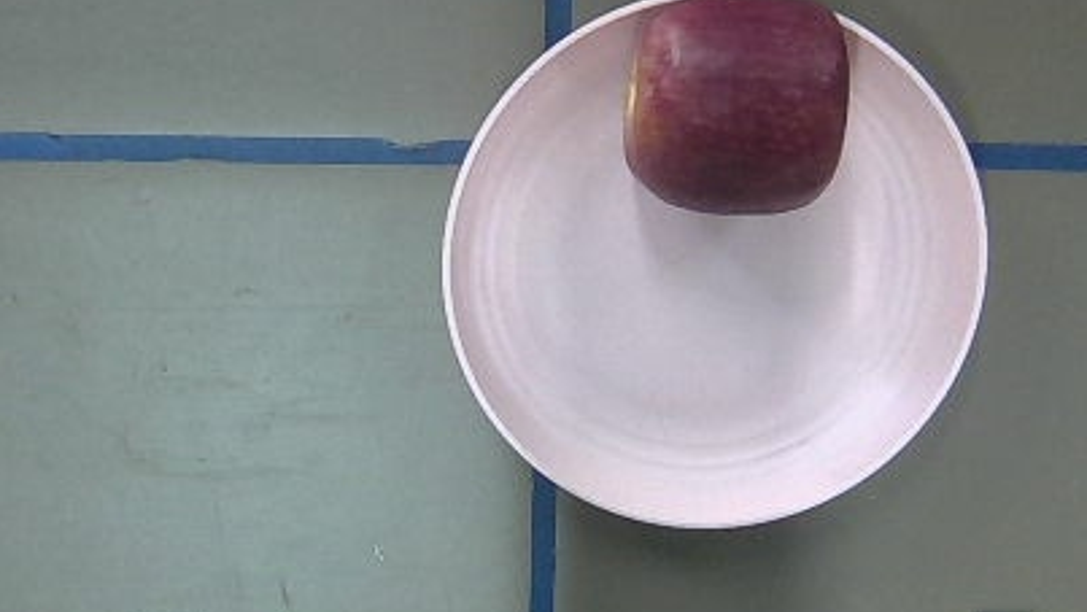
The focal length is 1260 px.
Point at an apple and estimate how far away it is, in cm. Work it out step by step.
Pixel: (735, 101)
Edge pixels: (630, 89), (845, 115)
Apparent size = √((845 - 630)² + (115 - 89)²) = 217 px
True size ≈ 6.7 cm
Depth = focal length × true size / apparent size = 1260 × 6.7 / 217 = 38.9 cm
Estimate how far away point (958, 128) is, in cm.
47.1
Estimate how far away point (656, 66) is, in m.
0.401
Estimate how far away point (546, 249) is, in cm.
47.4
